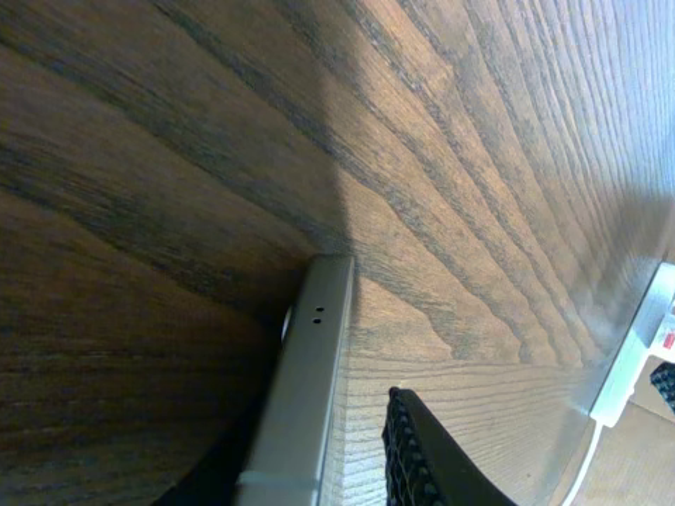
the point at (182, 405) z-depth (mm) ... 82
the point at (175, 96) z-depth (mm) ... 62
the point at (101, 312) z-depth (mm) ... 65
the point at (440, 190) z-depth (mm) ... 121
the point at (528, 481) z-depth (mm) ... 386
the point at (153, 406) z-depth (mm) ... 77
